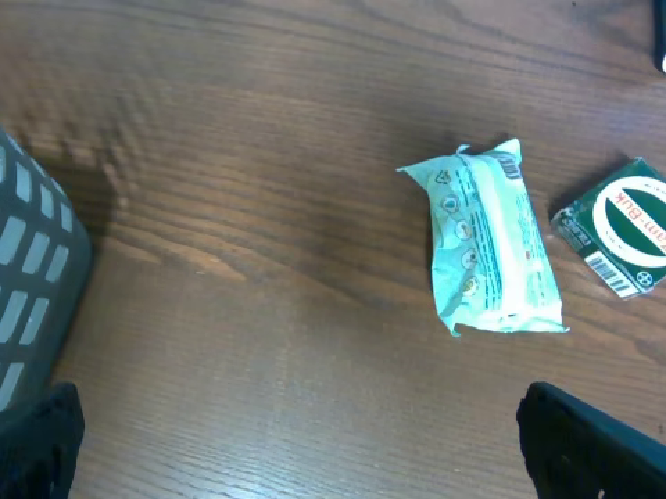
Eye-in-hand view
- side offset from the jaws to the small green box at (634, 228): Right: 19.6 centimeters.
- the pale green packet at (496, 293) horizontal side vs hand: Right.
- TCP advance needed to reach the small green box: 16.9 centimeters.
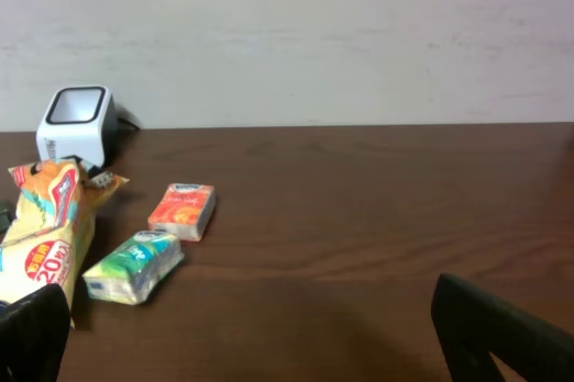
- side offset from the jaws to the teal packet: Left: 9.6 centimeters.
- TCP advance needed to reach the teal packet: 15.1 centimeters.
